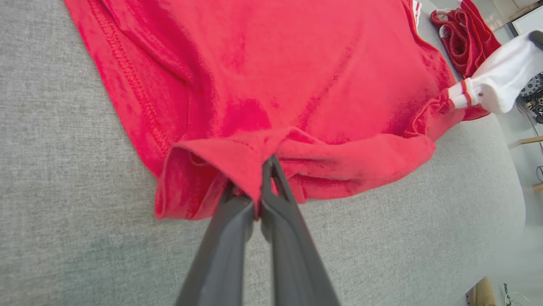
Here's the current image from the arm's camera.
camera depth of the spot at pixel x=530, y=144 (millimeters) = 1992
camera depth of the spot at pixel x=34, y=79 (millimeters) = 113
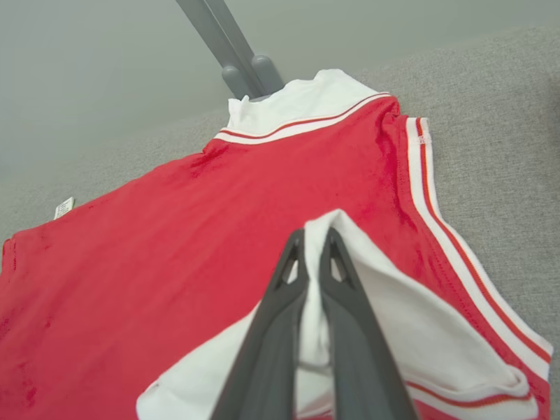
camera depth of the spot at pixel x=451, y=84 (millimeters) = 265
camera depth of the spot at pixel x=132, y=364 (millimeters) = 238
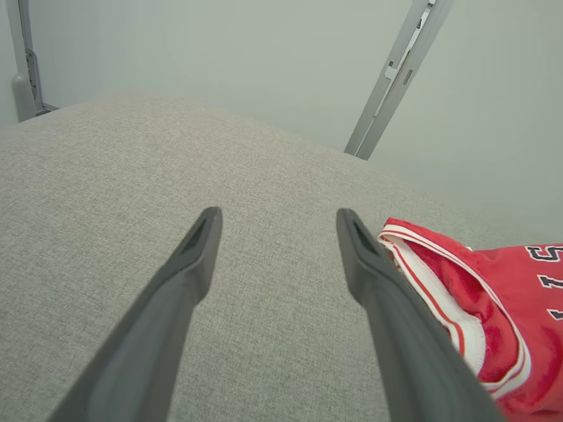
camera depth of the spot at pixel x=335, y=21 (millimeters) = 653
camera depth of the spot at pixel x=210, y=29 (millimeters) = 704
